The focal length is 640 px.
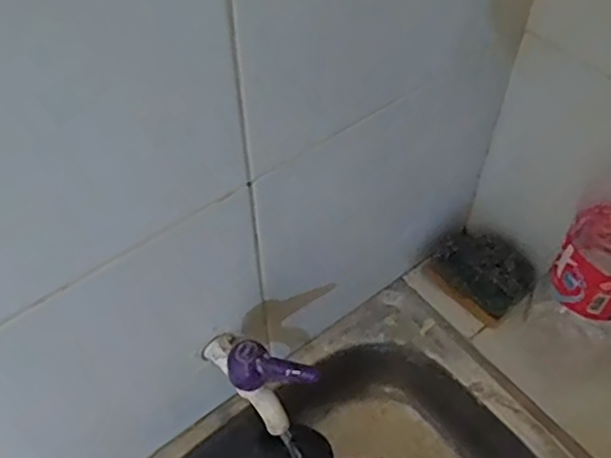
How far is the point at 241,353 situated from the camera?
51.5 cm

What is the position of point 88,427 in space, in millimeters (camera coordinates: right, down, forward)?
(-219, 201, 646)

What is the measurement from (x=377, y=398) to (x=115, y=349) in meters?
0.319

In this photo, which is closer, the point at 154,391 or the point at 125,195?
the point at 125,195

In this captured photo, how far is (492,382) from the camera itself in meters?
0.681

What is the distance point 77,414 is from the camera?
64.1 centimetres

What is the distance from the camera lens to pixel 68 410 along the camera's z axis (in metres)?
0.637

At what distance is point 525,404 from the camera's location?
26.30 inches

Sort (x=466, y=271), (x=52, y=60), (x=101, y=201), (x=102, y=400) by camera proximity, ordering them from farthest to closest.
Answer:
(x=466, y=271)
(x=102, y=400)
(x=101, y=201)
(x=52, y=60)

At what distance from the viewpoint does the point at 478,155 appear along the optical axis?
703 mm

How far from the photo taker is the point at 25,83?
51.5 cm

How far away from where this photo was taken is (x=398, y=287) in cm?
75.8

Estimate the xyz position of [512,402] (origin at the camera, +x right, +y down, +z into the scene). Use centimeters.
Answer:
(21.7, 18.2, 66.9)

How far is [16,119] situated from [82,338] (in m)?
0.233

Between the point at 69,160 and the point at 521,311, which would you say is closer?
the point at 69,160

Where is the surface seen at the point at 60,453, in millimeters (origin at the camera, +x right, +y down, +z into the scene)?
(-242, 222, 633)

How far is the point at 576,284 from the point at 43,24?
50.0 cm

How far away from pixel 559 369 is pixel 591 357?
1.38 inches

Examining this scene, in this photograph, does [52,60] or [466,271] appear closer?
[52,60]

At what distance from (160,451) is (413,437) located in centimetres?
29.4

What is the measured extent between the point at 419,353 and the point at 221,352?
0.254m

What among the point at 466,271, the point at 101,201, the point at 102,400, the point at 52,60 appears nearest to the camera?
the point at 52,60

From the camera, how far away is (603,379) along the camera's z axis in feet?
2.212
